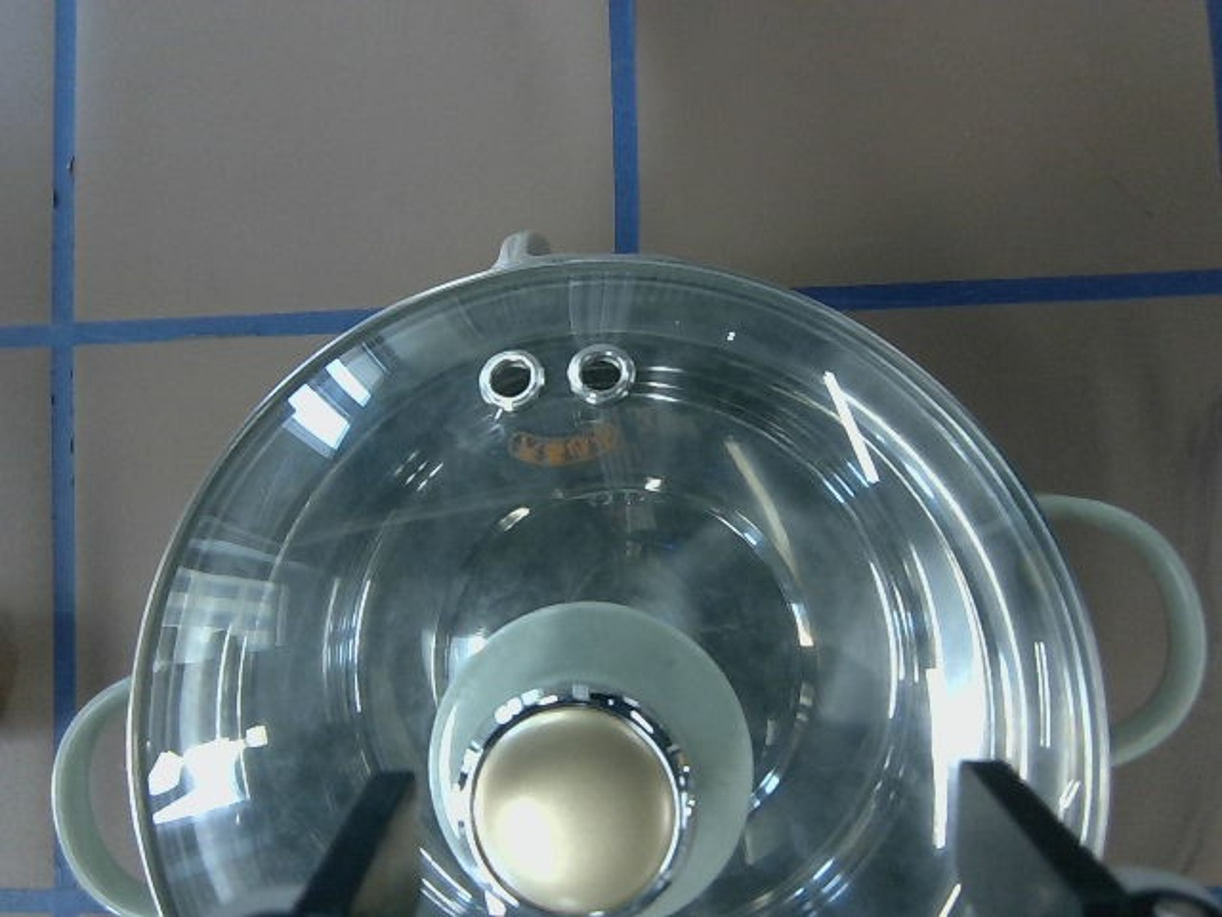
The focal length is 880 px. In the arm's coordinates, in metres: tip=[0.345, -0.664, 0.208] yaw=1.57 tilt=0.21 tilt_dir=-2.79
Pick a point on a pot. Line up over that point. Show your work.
Pot: pixel (663, 677)
Going straight down, the gripper lands at: (682, 784)
Offset right in the image ≈ -0.004 m
Offset up in the image ≈ 0.017 m
Image right, in the arm's axes = (cos(yaw), sin(yaw)) = (cos(1.57), sin(1.57)) = (0.001, 1.000)
Image up, in the arm's axes = (-sin(yaw), cos(yaw)) = (-1.000, 0.001)
Move = offset right × image right + offset up × image up = -0.004 × (0.001, 1.000) + 0.017 × (-1.000, 0.001) = (-0.017, -0.004) m
Goal = tip + move = (0.345, -0.664) + (-0.017, -0.004) = (0.328, -0.668) m
Distance to move = √((-0.017)² + (-0.004)²) = 0.017 m
Lined up before the move (within 0.02 m)? 0.017 < 0.02, so yes
